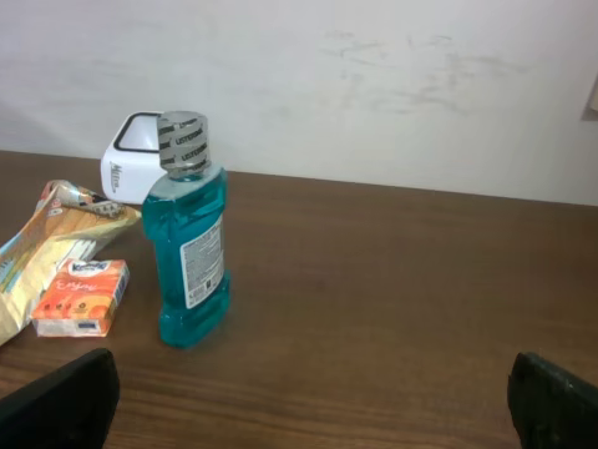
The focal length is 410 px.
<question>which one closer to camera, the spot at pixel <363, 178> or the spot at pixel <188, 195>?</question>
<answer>the spot at pixel <188, 195></answer>
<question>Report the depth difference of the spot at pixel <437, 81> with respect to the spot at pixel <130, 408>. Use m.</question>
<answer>0.269m</answer>
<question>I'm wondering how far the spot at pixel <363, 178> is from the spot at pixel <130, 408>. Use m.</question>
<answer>0.454m</answer>
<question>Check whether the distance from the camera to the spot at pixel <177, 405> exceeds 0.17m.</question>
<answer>yes</answer>
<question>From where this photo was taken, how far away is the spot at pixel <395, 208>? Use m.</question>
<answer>0.556m</answer>
